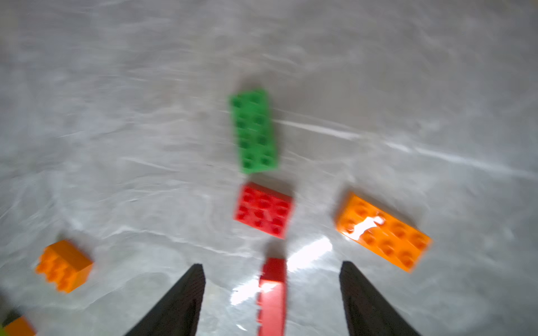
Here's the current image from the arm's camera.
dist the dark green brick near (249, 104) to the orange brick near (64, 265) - 274 mm
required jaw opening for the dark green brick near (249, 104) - 33 mm
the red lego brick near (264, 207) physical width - 47 mm
